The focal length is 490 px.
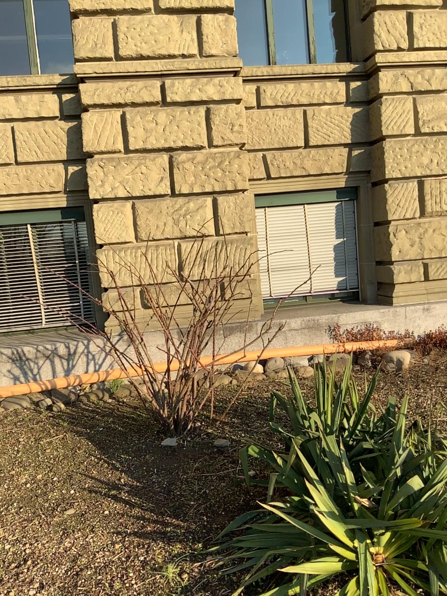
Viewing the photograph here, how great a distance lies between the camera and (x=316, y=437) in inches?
94.9

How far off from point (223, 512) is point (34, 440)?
1.92 meters

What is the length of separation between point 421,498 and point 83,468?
2268 mm

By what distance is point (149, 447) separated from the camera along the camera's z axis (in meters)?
3.61

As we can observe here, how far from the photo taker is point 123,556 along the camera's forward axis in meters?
2.38

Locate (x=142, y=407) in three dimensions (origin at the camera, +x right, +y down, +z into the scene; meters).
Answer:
(-0.73, 1.06, 4.50)

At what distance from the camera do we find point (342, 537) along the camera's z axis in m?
2.04

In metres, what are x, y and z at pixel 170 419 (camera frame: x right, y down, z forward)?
(-0.41, 1.01, 3.89)

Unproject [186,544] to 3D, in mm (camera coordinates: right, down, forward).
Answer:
(-178, 1243, 2422)

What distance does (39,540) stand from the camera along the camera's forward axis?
8.36 feet

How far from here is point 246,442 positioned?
3.52 m

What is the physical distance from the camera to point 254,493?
285 centimetres

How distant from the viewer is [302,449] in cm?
250

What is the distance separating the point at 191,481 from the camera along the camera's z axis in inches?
120
